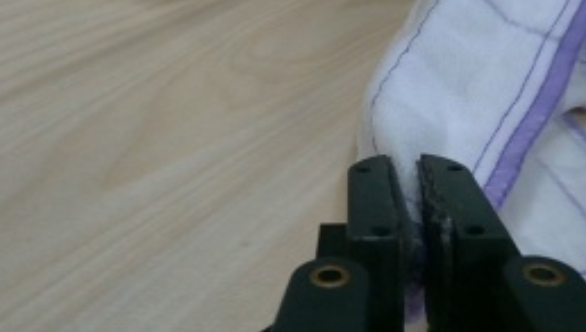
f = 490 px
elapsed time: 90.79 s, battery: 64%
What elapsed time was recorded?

The elapsed time was 90.79 s.

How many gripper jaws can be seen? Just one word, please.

Two

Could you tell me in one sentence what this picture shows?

A black two-jawed gripper is positioned at a white cloth with purple trim and stitching, lying on a light wood-grain surface.

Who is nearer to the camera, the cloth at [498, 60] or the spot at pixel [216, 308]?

cloth at [498, 60]

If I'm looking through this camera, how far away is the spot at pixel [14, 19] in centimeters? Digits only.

21.3

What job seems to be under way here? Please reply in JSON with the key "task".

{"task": "gripping or handling a cloth"}

